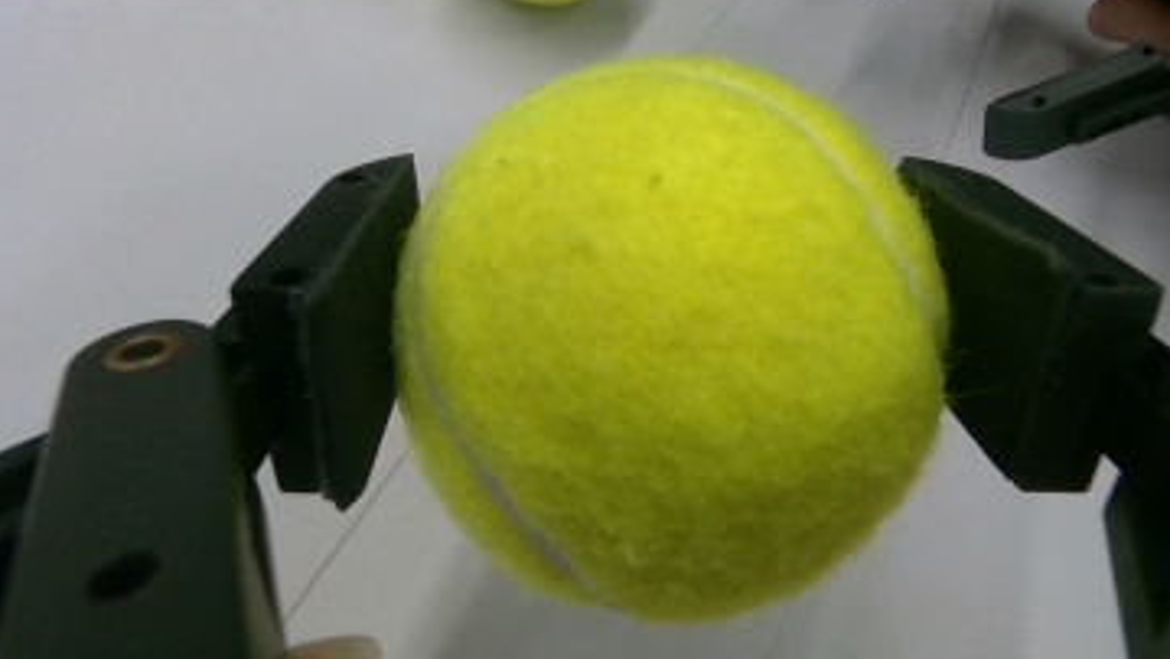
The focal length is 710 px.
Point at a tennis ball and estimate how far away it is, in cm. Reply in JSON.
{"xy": [669, 321], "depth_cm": 7.2}
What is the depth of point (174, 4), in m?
0.220
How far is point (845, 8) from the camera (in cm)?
28.1
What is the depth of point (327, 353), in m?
0.078
